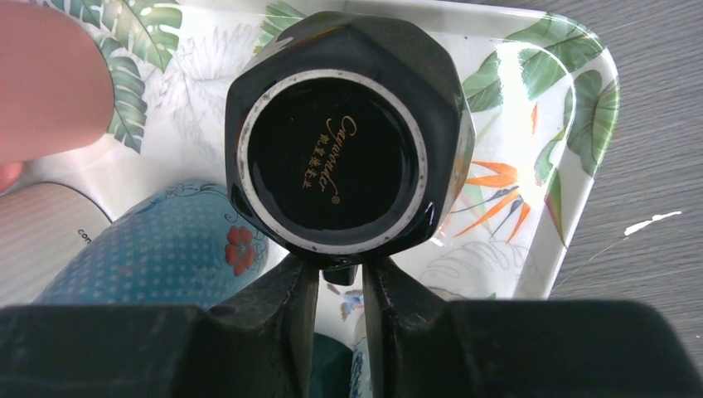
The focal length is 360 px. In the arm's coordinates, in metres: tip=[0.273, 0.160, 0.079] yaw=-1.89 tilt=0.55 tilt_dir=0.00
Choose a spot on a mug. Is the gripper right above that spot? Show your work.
Mug: pixel (350, 128)
Going straight down, the gripper lands at: (363, 195)
Offset right in the picture ≈ 0.011 m (measured parallel to the ground, though from here the point appears left of the landing spot)
Offset up in the picture ≈ 0.054 m
Picture right, in the arm's axes = (cos(yaw), sin(yaw)) = (cos(-1.89), sin(-1.89)) = (-0.314, -0.949)
Picture up, in the arm's axes = (-sin(yaw), cos(yaw)) = (0.949, -0.314)
Move = offset right · picture right + offset up · picture up = 0.011 · (-0.314, -0.949) + 0.054 · (0.949, -0.314) = (0.048, -0.027) m
Goal = tip + move = (0.273, 0.160) + (0.048, -0.027) = (0.321, 0.133) m
Distance to move = √(0.048² + (-0.027)²) = 0.055 m
Lined up (within 0.02 m)? 0.055 ≥ 0.02, so no
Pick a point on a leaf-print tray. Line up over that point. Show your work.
Leaf-print tray: pixel (179, 45)
Going straight down, the gripper lands at: (363, 195)
Offset right in the picture ≈ -0.101 m
Offset up in the picture ≈ 0.082 m
Picture right, in the arm's axes = (cos(yaw), sin(yaw)) = (cos(-1.89), sin(-1.89)) = (-0.314, -0.949)
Picture up, in the arm's axes = (-sin(yaw), cos(yaw)) = (0.949, -0.314)
Move = offset right · picture right + offset up · picture up = -0.101 · (-0.314, -0.949) + 0.082 · (0.949, -0.314) = (0.110, 0.070) m
Goal = tip + move = (0.273, 0.160) + (0.110, 0.070) = (0.383, 0.230) m
Distance to move = √(0.110² + 0.070²) = 0.130 m
Lined up already (within 0.02 m)? 0.130 ≥ 0.02, so no
